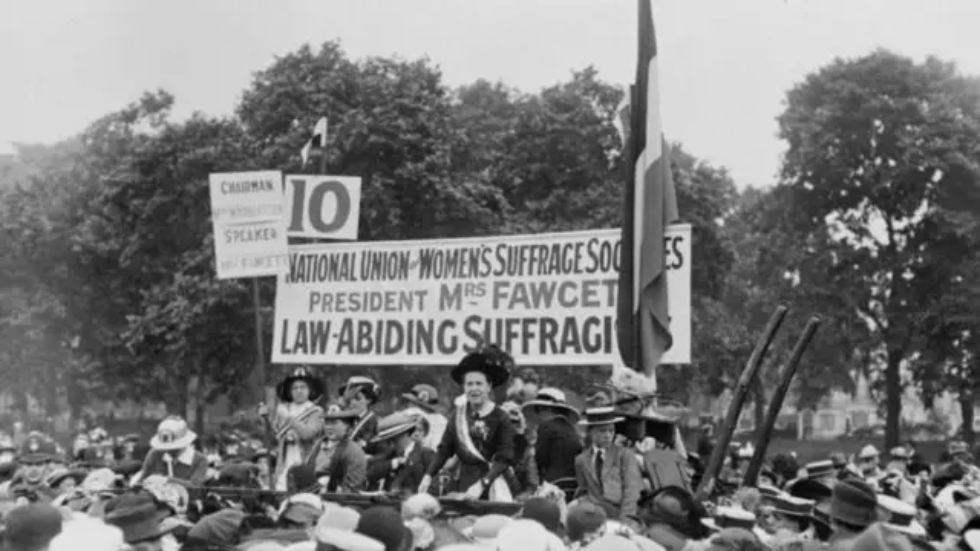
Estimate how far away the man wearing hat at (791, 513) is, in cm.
854.7
